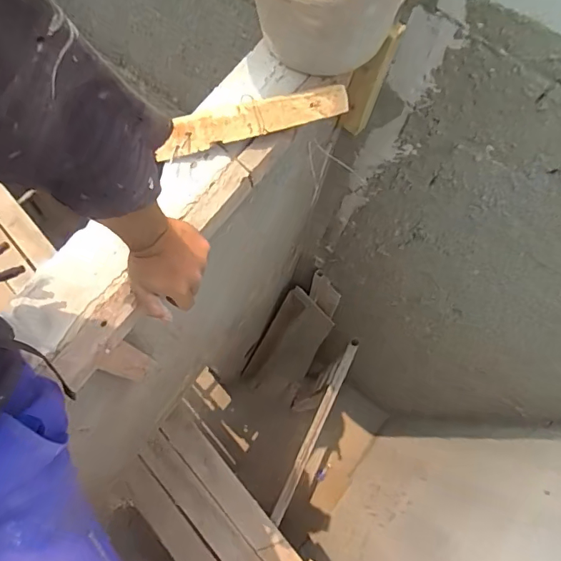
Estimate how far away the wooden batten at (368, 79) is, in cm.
93.2
